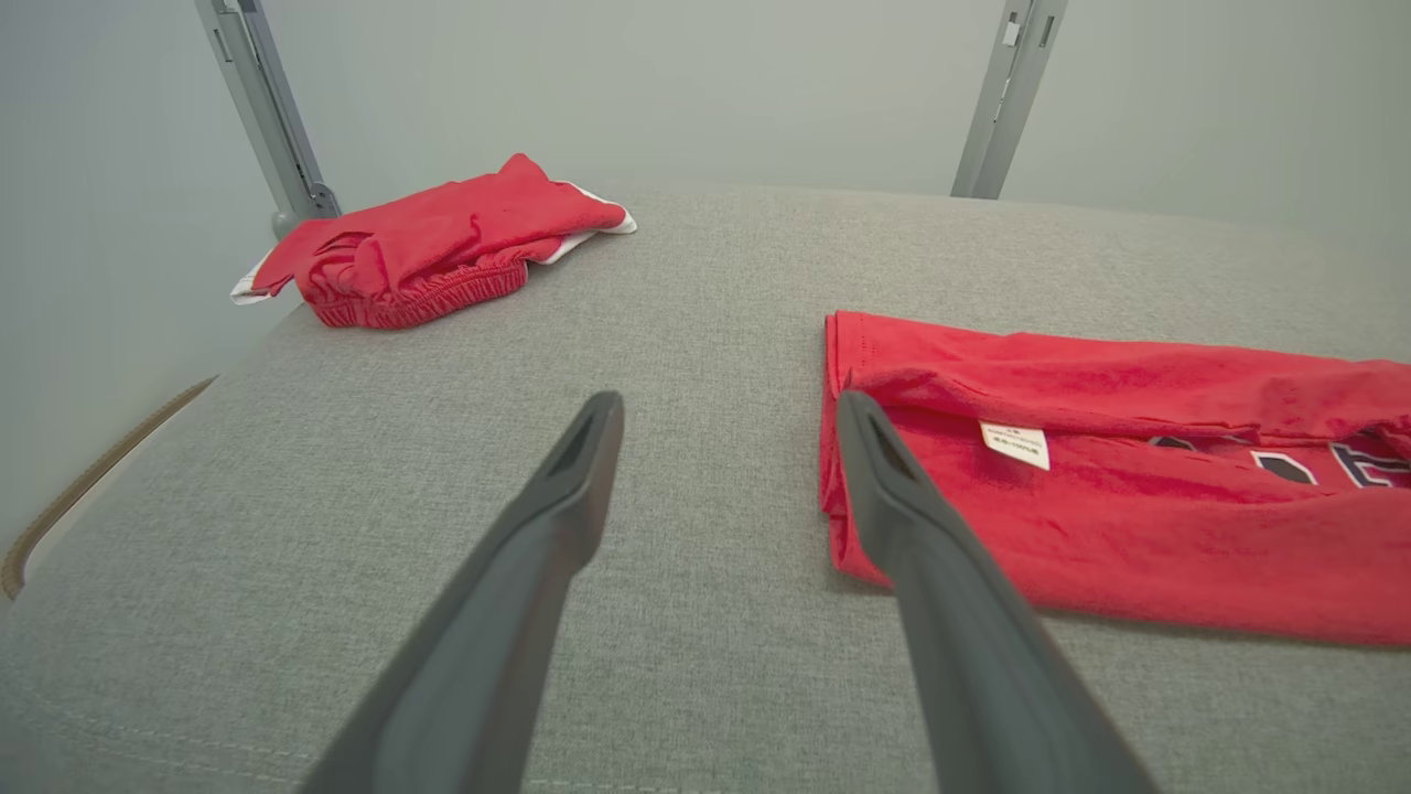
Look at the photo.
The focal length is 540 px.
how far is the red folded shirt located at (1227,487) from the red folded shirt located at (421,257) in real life approximately 389mm
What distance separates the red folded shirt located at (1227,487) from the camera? approximately 208mm
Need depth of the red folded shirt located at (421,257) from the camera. approximately 293mm
